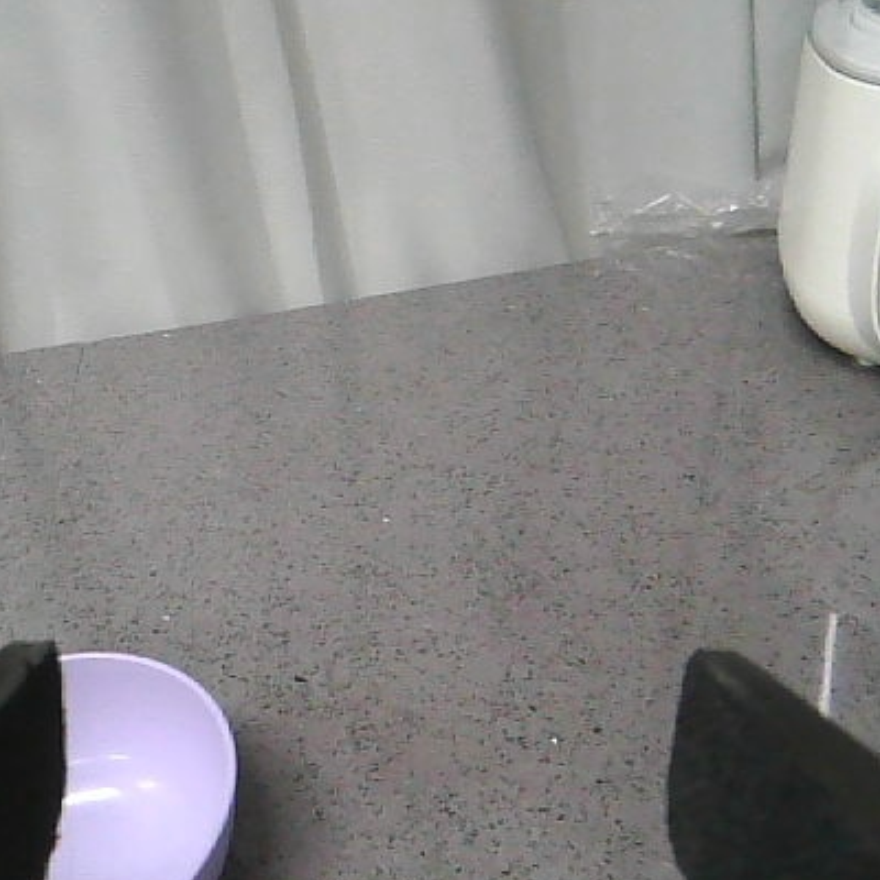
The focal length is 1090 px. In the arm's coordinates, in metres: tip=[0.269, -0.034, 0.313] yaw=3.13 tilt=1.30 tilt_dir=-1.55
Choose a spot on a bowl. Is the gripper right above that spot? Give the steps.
Bowl: at (150, 753)
Spot straight below the gripper: below the image
Error right in the image ≈ -0.104 m
Error up in the image ≈ 0.184 m
Image right, in the arm's axes = (cos(yaw), sin(yaw)) = (cos(3.13), sin(3.13)) = (-1.000, 0.012)
Image up, in the arm's axes = (-sin(yaw), cos(yaw)) = (-0.012, -1.000)
Move = error right * image right + error up * image up = -0.104 * (-1.000, 0.012) + 0.184 * (-0.012, -1.000) = (0.102, -0.185) m
New position = tip + move = (0.269, -0.034) + (0.102, -0.185) = (0.371, -0.219) m
Distance to move = sqrt(0.102^2 + (-0.185)^2) = 0.211 m
Lined up (within 0.02 m)? 0.211 >= 0.02, so no
